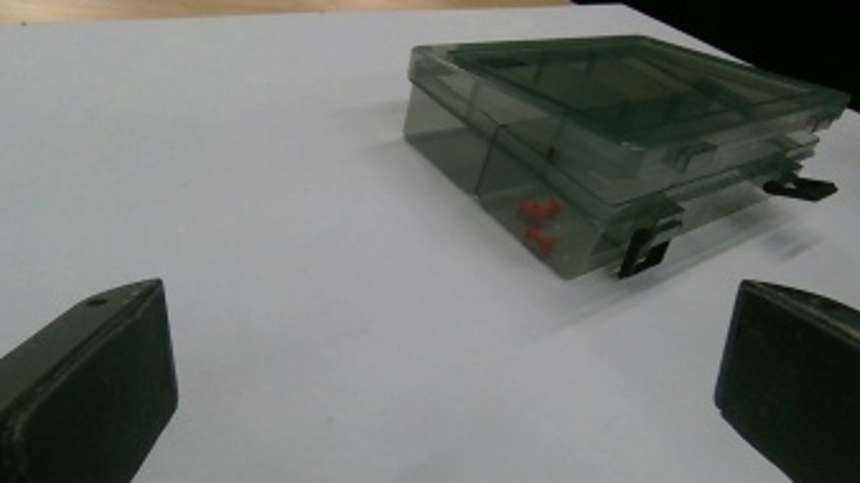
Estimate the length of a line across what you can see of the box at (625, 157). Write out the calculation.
True size ≈ 21.6 cm
Endpoints: (426, 157), (805, 157)
Size in pixels = 805 - 426 = 379 px
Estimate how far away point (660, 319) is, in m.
0.237
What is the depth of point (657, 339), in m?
0.226
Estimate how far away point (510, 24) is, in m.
0.508
